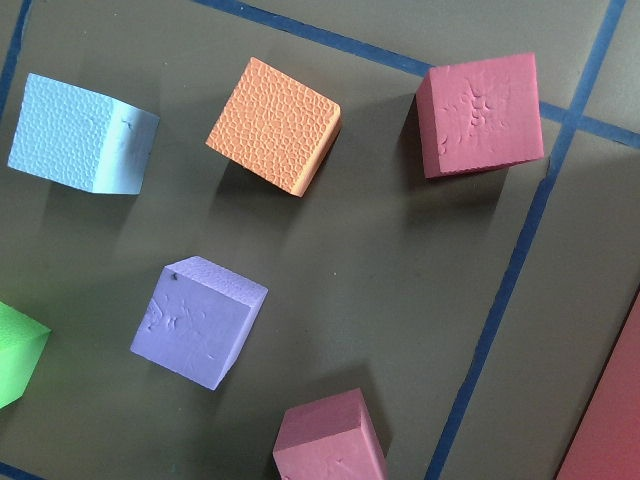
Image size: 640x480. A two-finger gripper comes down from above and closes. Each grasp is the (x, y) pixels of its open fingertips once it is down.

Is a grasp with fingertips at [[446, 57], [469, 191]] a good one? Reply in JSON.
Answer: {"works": true}

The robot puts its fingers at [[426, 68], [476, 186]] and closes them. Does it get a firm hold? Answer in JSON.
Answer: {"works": true}

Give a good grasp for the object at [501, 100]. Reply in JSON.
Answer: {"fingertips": [[466, 59], [476, 186]]}

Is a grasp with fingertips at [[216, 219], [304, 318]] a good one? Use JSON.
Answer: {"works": false, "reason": "slips"}

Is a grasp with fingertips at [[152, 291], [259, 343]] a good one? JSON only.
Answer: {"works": true}

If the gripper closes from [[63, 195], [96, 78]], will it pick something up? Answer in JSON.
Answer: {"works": true}

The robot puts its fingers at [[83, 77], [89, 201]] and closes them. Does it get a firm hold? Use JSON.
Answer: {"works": true}

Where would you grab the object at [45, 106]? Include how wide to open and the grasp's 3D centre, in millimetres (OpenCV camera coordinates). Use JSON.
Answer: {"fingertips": [[73, 193], [106, 86]], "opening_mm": 76, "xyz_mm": [-158, -67, 316]}

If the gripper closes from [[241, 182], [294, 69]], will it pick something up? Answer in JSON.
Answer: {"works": true}

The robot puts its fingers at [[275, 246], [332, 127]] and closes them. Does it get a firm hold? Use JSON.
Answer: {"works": false, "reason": "finger_hits_object"}

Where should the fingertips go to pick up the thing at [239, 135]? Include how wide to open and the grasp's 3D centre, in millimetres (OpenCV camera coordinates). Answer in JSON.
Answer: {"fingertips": [[235, 183], [304, 70]], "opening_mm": 87, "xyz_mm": [-34, -73, 306]}

